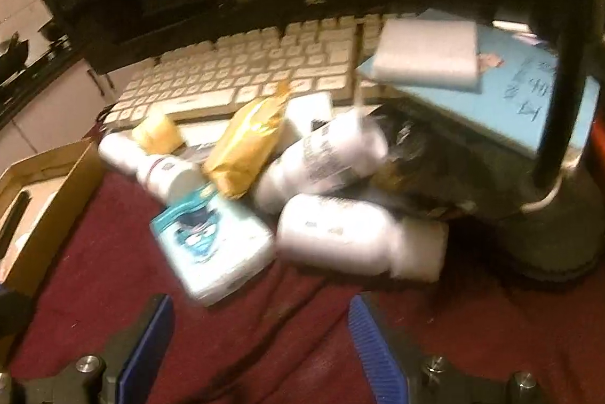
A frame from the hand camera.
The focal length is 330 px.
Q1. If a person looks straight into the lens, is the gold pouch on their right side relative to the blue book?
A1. yes

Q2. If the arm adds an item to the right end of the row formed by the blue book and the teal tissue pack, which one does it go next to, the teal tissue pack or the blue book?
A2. the blue book

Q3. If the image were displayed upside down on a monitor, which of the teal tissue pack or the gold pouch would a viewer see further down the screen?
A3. the gold pouch

